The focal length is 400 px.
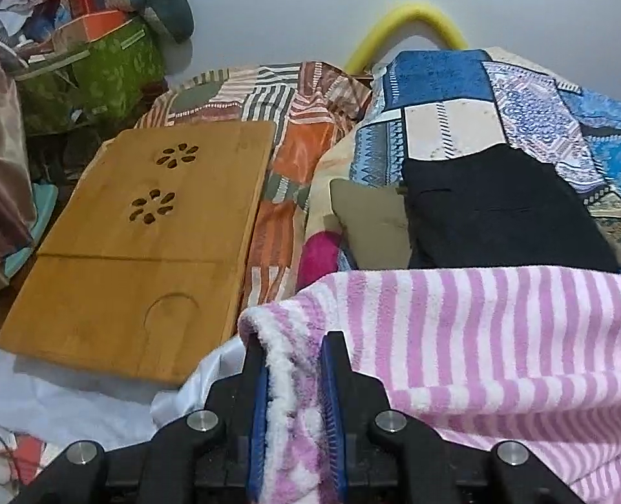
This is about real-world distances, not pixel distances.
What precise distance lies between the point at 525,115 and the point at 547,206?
280 mm

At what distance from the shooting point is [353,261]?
1.380 ft

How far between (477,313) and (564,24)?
1.692m

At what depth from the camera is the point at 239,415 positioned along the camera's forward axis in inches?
3.13

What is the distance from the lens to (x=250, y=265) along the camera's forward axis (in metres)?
0.527

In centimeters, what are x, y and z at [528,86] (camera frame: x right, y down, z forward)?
(41.6, -31.1, 62.4)

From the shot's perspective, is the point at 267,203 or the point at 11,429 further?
the point at 267,203

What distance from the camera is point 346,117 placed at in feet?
2.888

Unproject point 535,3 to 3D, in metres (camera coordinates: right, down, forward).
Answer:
(0.877, -0.951, 1.129)

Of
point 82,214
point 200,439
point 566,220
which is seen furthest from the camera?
point 82,214

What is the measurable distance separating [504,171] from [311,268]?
0.876ft

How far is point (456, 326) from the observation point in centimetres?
12.3

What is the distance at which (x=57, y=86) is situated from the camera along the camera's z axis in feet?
3.528

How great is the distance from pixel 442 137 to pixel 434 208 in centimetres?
23.9

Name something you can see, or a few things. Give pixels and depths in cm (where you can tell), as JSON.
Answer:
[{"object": "wooden lap desk", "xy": [147, 248], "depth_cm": 50.0}, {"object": "pink-and-white striped pants", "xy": [587, 410]}]

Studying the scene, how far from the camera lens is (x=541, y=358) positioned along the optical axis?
12.5 cm

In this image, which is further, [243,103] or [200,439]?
[243,103]

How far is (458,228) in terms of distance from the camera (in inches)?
14.79
